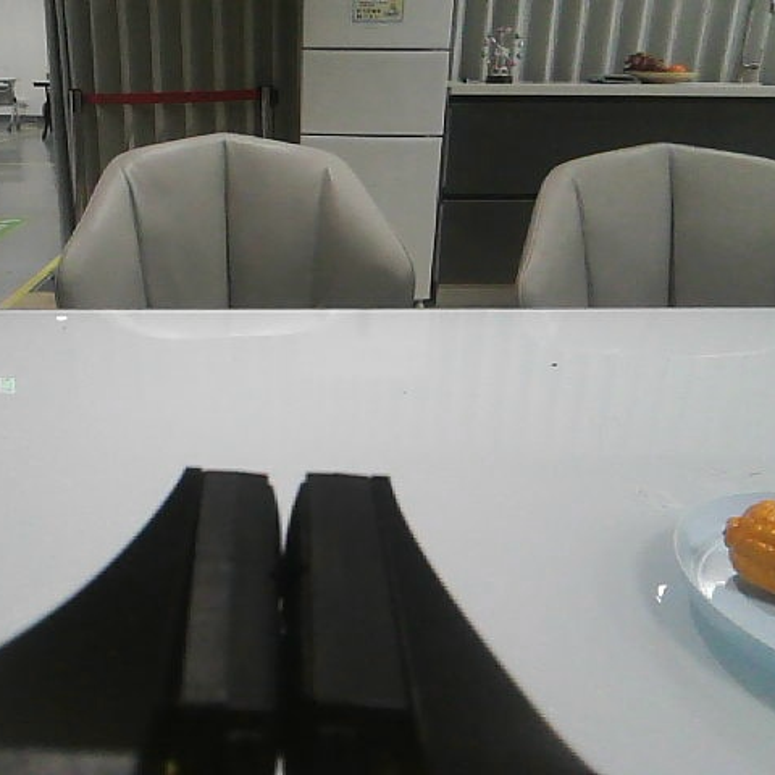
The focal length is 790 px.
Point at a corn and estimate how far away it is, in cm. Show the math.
Pixel: (766, 536)
Opposite edges: (764, 501), (764, 588)
Apparent span = 588 - 501 = 87 px
Real span ~ 4.5 cm
Depth = focal length * real span / apparent span = 790 * 4.5 / 87 = 40.9 cm
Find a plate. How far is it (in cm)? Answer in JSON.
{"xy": [774, 625], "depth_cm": 39.7}
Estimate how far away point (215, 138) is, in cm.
120.7
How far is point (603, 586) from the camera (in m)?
0.430
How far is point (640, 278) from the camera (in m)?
1.093
